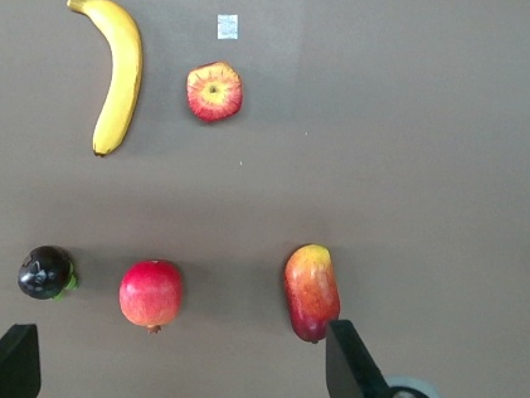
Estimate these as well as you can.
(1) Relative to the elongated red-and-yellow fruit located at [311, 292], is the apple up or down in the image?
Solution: up
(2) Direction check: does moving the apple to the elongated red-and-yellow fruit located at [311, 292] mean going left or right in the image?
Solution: right
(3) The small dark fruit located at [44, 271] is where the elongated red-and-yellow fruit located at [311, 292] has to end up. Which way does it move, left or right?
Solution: left
